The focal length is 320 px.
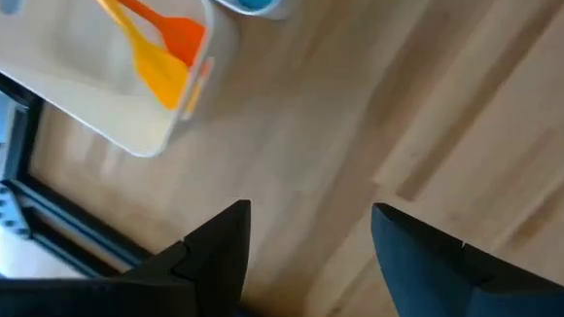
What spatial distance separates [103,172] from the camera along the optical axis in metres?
0.38

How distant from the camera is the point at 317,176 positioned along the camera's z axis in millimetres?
317

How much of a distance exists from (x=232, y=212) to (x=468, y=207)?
27.1 cm

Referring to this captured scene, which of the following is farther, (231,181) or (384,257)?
(231,181)

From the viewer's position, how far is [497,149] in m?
0.27

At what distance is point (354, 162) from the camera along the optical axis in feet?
1.00

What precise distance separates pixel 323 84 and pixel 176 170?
7.35 inches

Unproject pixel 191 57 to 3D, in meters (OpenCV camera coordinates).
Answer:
(-0.084, -0.093, 0.293)

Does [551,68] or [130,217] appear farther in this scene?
[130,217]

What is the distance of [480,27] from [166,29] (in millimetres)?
267

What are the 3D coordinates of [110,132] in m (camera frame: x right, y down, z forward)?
(-0.148, -0.022, 0.271)

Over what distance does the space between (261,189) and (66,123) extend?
24.8 cm

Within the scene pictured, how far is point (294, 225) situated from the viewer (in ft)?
1.10

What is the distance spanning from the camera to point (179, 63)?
29.6 cm

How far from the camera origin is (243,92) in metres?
0.31

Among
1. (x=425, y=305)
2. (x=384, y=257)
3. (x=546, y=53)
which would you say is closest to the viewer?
(x=425, y=305)

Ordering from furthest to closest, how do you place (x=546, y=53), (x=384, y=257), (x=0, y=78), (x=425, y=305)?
(x=0, y=78) → (x=546, y=53) → (x=384, y=257) → (x=425, y=305)

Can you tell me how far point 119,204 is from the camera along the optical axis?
383 mm

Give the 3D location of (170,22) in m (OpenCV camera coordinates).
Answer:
(-0.100, -0.122, 0.285)

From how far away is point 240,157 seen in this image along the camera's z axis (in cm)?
33.1

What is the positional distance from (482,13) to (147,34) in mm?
289

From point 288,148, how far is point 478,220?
0.19 m

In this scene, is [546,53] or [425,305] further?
[546,53]
